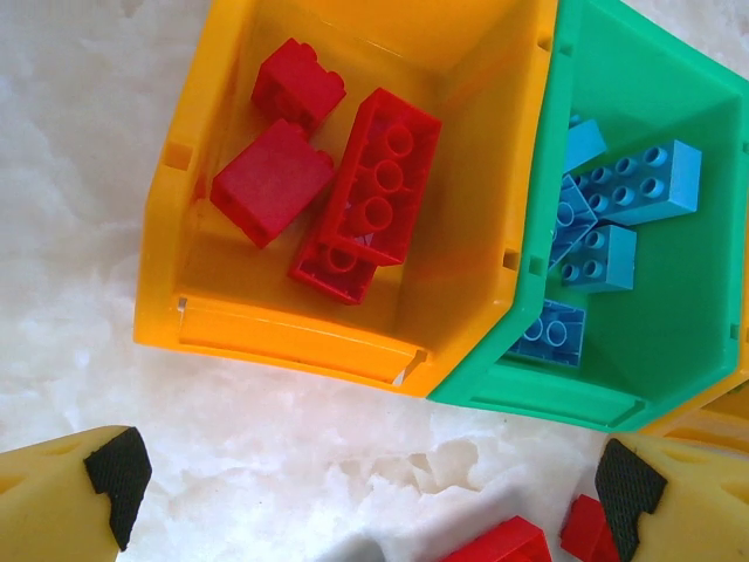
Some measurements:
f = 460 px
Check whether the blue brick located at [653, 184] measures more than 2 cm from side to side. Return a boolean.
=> True
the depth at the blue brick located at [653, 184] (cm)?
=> 22
